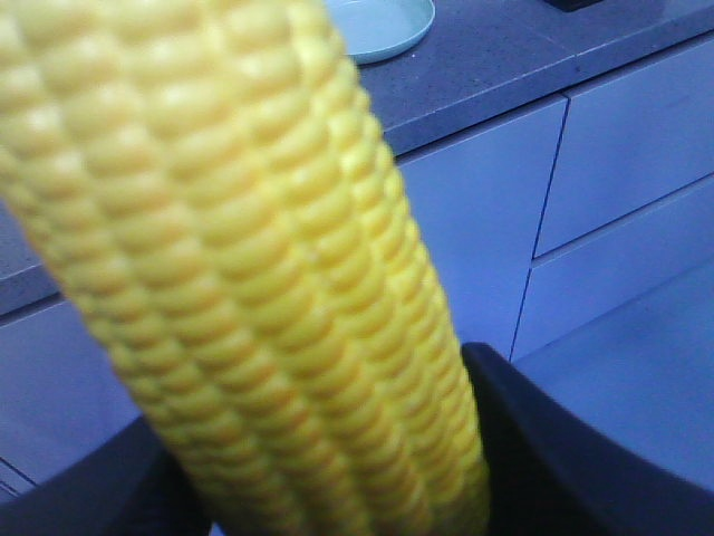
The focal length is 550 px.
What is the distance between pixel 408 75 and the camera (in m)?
0.631

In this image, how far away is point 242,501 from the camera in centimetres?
8.3

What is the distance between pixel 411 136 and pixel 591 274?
0.710m

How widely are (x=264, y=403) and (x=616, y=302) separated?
4.666 ft

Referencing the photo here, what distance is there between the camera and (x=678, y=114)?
83.3 cm

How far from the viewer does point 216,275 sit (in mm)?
67

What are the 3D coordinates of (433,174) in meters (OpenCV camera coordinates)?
(0.112, -0.088, 0.666)

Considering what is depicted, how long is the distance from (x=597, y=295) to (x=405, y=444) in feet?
4.178

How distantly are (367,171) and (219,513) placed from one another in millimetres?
59

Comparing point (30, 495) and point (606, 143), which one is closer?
point (30, 495)

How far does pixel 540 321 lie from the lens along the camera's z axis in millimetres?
1163

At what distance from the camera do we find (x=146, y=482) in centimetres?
7.6

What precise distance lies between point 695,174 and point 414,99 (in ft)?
2.112

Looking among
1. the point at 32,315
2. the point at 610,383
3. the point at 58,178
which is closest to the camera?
the point at 58,178

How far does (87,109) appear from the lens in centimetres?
6.0

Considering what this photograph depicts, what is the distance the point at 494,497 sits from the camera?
0.095 meters

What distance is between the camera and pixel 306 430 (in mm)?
75

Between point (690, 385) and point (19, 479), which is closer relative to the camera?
point (19, 479)

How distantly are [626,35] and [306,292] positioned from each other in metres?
0.760

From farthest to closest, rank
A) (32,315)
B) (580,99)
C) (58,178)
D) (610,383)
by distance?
(610,383)
(580,99)
(32,315)
(58,178)

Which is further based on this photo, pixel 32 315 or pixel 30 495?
pixel 32 315

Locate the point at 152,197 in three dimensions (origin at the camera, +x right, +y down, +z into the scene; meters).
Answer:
(-0.022, -0.006, 0.063)

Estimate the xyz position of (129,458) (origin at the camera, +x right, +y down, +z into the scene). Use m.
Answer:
(-0.032, 0.031, 0.083)
